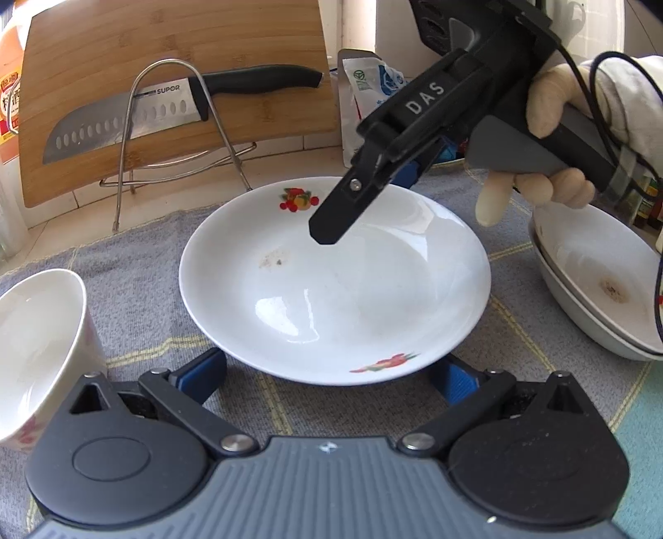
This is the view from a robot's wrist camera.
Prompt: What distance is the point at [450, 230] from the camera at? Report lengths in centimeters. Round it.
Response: approximately 20 centimeters

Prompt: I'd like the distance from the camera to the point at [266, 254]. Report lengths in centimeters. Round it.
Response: approximately 21 centimeters

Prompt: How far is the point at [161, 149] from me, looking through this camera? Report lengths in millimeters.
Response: approximately 247 millimeters

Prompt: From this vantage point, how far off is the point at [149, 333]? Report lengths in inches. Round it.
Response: approximately 6 inches

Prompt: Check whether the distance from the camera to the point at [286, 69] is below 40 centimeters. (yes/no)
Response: yes

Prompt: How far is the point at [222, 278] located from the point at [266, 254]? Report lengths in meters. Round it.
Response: approximately 0.04 meters

